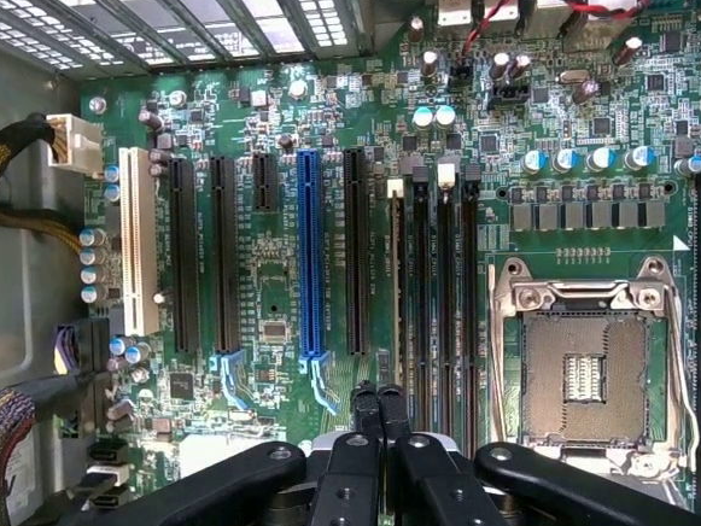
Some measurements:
[request] What's the z-distance of the green motherboard at pixel (257, 278) from the camera (centimetres)? Tell me briefly.
[reply] 22.1 cm.
[request] From this vantage point, how far off is the empty processor socket at pixel (584, 379) (centimetres)? Tell me briefly.
[reply] Somewhere near 20.2 cm.
[request] What depth does the camera see the spot at (164, 29) at (centimetres)? Answer in a sentence.
[reply] I'd say 18.5 cm.
[request] how far is the empty processor socket at pixel (584, 379) from the green motherboard at pixel (257, 278) in real life
[centimetres] Tell me briefly.
[reply] Somewhere around 15.0 cm.
[request] Taking 30 cm as the threshold, is the spot at (82, 145) beyond it from the camera? Yes or no?
[reply] No
[request] Estimate how far from the lens the spot at (151, 322) is. [centimetres] Answer in a sentence.
[reply] The spot at (151, 322) sits about 21.8 cm away.
[request] distance from the spot at (518, 385) to the spot at (151, 322) (centimetres)? Tell me briefly.
[reply] About 16.7 cm apart.
